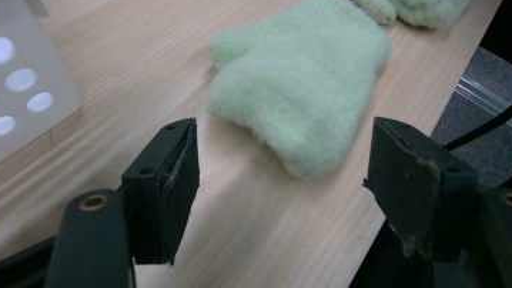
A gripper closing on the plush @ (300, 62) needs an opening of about 0.08 metres.
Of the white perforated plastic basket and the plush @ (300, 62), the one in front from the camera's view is the white perforated plastic basket.
